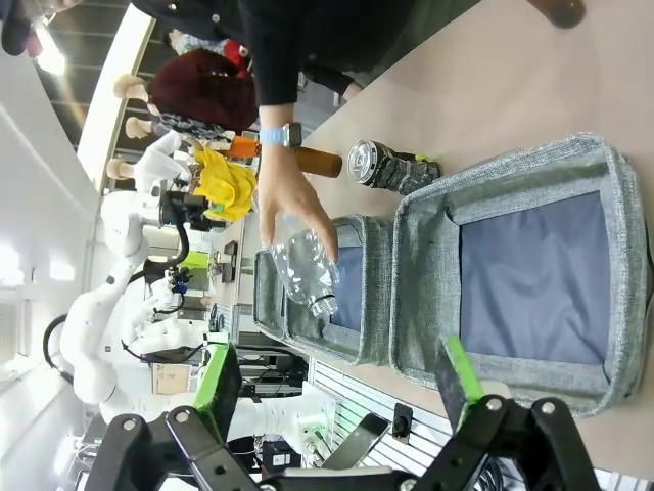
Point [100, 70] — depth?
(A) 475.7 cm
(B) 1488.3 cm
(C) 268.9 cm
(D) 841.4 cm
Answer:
(A)
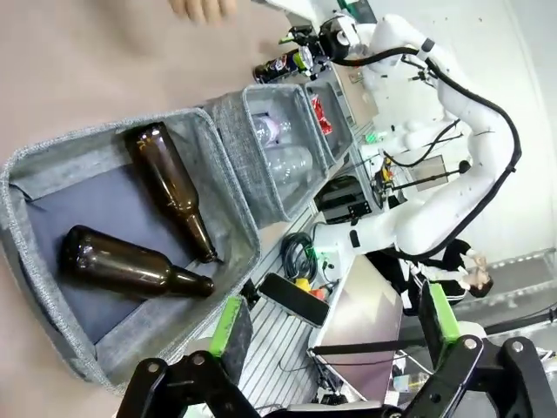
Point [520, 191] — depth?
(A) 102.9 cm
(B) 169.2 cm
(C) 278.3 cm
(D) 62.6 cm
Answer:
(C)
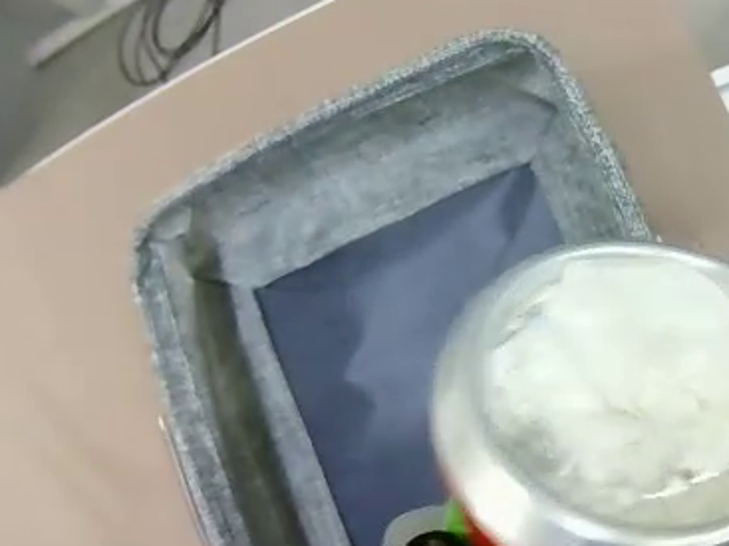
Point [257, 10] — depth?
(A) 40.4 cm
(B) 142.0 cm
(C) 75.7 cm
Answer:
(B)
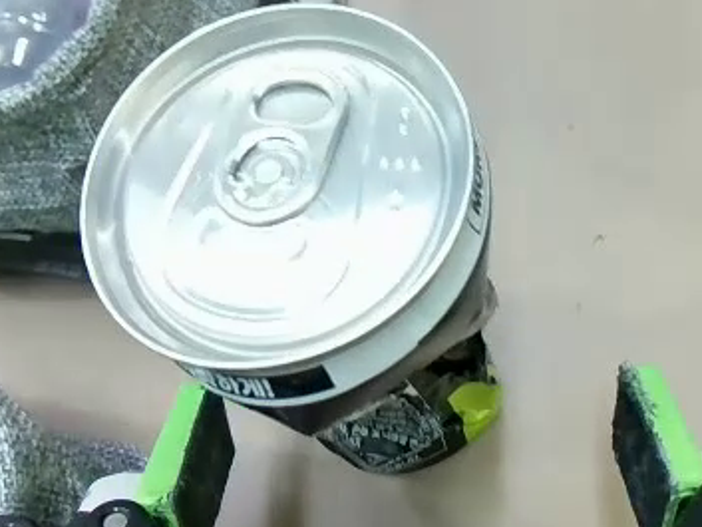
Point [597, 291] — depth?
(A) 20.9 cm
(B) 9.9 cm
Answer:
(A)
